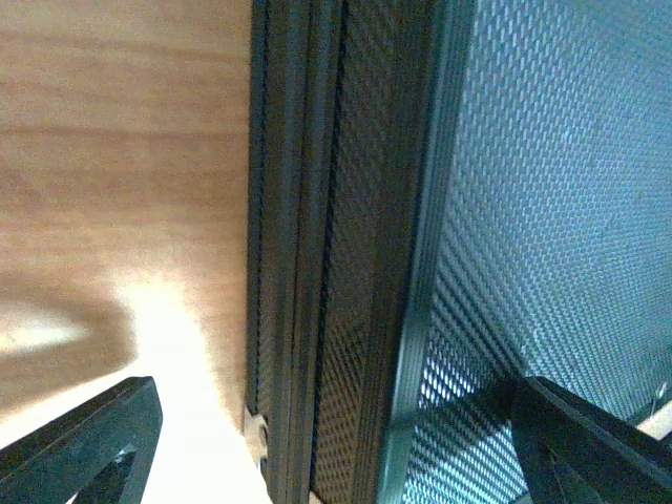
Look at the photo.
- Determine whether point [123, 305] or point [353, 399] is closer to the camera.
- Point [353, 399]
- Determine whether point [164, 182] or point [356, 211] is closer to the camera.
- Point [356, 211]
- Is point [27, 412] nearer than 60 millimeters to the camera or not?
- No
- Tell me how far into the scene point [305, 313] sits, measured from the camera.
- Roughly 89 millimeters
